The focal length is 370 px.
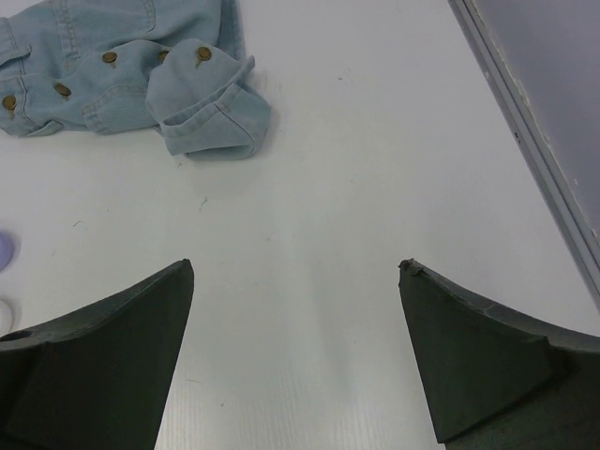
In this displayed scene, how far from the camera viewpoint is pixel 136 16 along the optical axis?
47.2 cm

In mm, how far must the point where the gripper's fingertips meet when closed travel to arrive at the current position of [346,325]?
211

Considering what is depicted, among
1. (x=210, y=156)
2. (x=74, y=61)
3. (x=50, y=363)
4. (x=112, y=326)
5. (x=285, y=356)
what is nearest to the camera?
(x=50, y=363)

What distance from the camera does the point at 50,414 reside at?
6.5cm

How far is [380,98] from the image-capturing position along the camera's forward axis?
0.447m

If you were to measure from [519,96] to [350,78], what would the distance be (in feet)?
0.720

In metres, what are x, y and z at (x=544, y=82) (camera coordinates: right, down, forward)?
(0.306, -0.180, 0.454)

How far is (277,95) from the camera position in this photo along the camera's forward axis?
45.1cm

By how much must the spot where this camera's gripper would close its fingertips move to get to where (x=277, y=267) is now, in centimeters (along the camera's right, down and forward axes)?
(-2.0, 2.4, 21.5)

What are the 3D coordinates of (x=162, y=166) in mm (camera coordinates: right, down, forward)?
(-155, -68, 413)

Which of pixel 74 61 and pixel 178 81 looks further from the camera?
pixel 74 61

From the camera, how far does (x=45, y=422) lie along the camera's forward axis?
2.57 inches

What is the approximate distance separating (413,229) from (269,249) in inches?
5.92

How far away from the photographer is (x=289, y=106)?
44.3cm

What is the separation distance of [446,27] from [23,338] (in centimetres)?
57.4

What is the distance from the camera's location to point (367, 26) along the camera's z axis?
49.6 cm

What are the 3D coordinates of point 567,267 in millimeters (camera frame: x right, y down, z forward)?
(266, 41, 360)

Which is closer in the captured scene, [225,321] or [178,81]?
[225,321]

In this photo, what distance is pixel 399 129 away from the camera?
1.404ft

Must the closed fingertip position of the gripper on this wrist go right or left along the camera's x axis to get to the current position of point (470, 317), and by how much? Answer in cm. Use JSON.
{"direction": "right", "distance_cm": 4.3}

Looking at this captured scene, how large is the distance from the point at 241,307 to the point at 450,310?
273mm

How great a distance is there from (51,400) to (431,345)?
9.9 cm

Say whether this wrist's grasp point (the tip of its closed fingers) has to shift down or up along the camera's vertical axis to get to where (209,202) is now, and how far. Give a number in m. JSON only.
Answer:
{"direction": "up", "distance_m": 0.043}

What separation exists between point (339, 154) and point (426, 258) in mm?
148

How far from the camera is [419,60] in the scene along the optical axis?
1.545ft

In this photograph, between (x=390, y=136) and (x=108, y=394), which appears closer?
(x=108, y=394)

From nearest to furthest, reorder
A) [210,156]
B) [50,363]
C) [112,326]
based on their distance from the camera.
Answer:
1. [50,363]
2. [112,326]
3. [210,156]
